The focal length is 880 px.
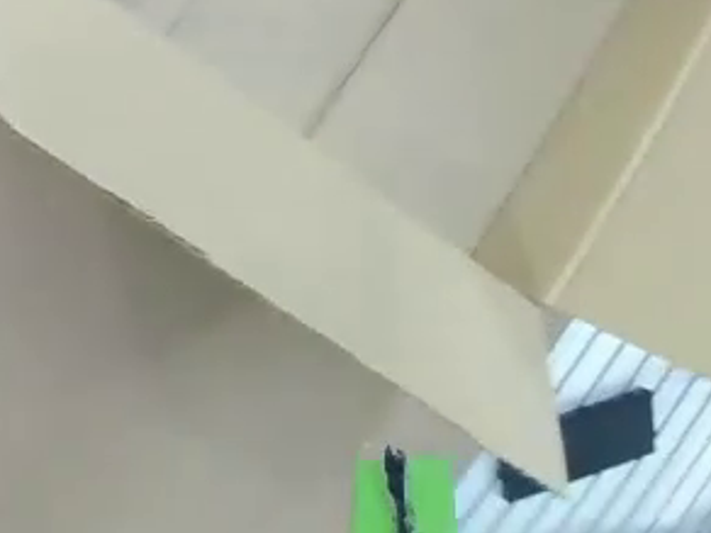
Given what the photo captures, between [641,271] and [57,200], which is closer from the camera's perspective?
[641,271]

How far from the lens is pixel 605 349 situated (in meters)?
0.741

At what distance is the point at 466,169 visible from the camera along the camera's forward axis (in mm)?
516

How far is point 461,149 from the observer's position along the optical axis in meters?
0.513

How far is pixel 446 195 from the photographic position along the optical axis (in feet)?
1.688

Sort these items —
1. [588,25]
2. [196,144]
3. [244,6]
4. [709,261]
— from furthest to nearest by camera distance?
[588,25] → [244,6] → [709,261] → [196,144]

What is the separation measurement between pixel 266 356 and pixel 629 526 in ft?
1.495

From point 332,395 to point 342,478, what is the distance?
0.176 feet

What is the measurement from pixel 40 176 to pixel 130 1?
4.17 inches

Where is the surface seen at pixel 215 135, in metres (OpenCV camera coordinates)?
(-0.054, -0.051, 0.334)

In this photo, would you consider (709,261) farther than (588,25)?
No

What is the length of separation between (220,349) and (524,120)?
0.744 ft

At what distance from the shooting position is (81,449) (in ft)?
1.551

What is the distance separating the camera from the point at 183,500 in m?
0.494

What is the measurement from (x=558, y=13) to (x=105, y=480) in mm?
390

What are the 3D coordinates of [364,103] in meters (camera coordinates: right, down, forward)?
(0.005, -0.092, 0.493)

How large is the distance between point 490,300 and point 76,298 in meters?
0.221

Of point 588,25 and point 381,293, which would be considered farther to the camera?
point 588,25

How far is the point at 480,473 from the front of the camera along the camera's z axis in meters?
0.718

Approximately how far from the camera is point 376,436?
1.722ft

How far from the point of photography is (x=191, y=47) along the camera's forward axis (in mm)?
461

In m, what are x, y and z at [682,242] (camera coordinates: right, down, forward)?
(0.153, -0.011, 0.391)

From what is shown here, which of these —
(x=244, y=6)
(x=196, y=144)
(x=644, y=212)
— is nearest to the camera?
(x=196, y=144)
